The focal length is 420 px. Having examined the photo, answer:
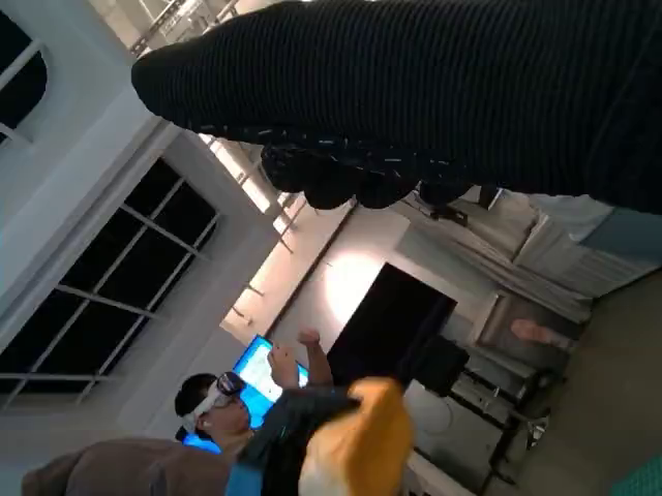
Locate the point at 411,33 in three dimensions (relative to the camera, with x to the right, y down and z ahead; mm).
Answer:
(12, -32, 62)

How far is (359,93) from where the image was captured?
66mm

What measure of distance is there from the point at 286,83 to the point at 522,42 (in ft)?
0.119

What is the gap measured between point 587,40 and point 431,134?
0.074 ft

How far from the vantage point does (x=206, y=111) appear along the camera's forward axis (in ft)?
0.258

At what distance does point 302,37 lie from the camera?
6.8cm

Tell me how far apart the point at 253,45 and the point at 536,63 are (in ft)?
0.148

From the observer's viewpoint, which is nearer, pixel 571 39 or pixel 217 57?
pixel 571 39

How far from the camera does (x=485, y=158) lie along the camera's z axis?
63 mm

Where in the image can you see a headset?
(222,404)

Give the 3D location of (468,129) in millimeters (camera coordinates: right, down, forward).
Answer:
(21, -17, 62)

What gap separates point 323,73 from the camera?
0.067 meters

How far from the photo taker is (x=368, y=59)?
0.064 m

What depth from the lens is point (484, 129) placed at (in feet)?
0.201

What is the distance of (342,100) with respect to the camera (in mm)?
67
